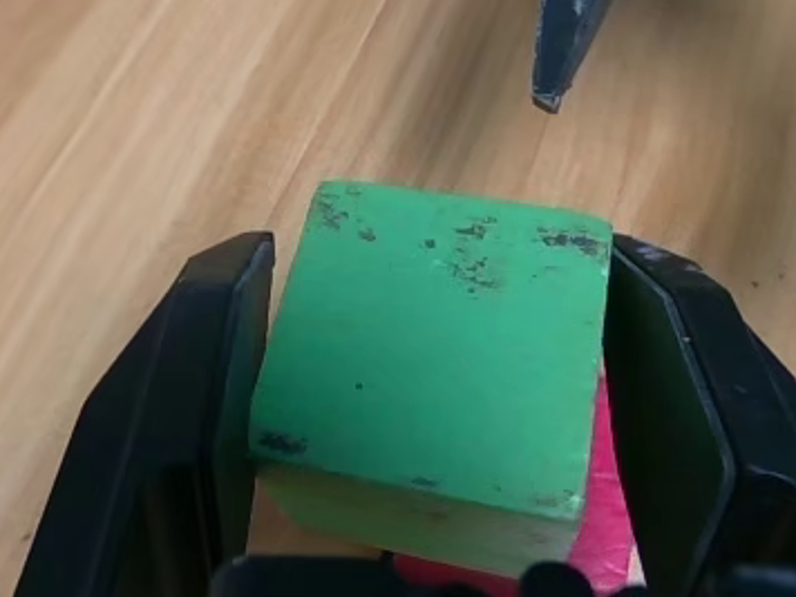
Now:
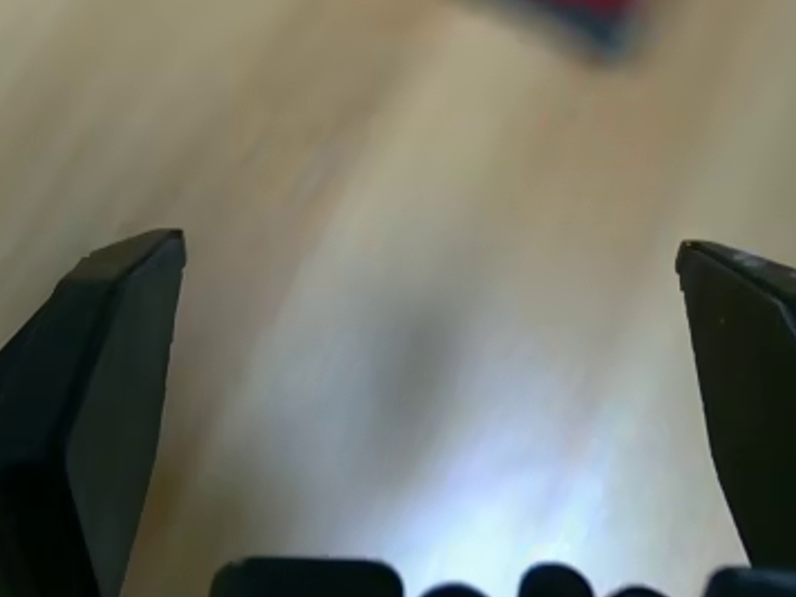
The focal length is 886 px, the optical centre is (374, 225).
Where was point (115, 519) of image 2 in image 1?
on the gripper
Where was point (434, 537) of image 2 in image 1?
out of view
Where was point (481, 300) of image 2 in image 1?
out of view
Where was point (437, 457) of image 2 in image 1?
out of view
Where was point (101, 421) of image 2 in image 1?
on the gripper
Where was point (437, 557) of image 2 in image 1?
out of view
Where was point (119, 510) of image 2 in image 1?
on the gripper
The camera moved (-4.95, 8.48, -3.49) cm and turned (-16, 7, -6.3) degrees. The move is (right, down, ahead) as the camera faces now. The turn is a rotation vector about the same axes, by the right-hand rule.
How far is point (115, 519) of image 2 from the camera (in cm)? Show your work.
Match in image 1: it moves with the camera, so can't triangulate
Estimated depth ≈ 9.1 cm
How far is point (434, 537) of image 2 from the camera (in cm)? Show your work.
Match in image 1: out of view, so can't triangulate
Estimated depth ≈ 20.2 cm
